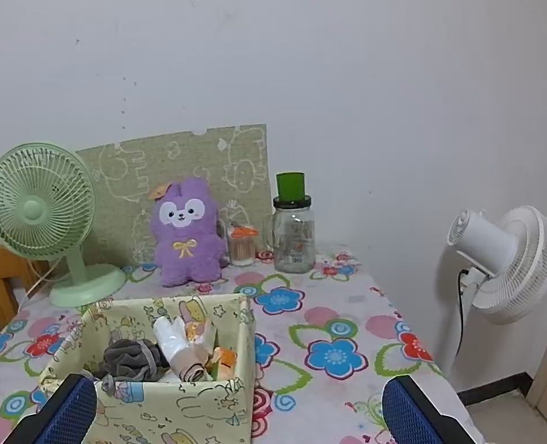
What is the depth value of the spot at [528, 202]? Round it. 86 centimetres
Is the spot at [294, 361] or is the spot at [125, 423] the farther one from the camera? The spot at [294, 361]
What distance separates the spot at [309, 292] from the spot at [83, 363]? Round it. 38 centimetres
Which of the two, the spot at [478, 226] or the spot at [83, 363], is further from the camera? The spot at [478, 226]
20 centimetres: is the spot at [152, 415] farther than that from the camera? Yes
How far do you reckon the spot at [294, 361] is from the spot at [528, 202]? Round it. 90 centimetres
